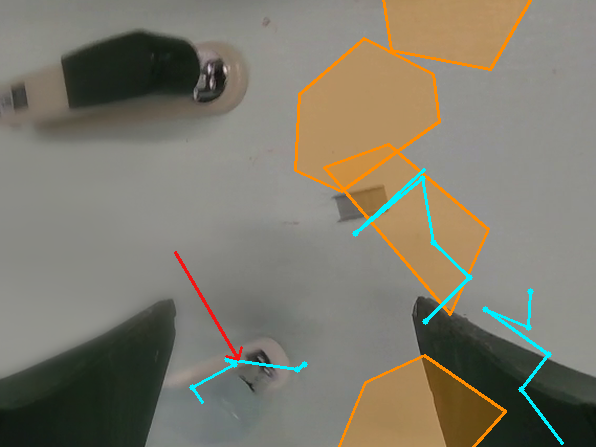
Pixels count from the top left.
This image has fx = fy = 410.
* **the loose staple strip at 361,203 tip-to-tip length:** 1.0 inches
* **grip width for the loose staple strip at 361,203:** 0.5 inches
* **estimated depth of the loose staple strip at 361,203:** 8.3 inches
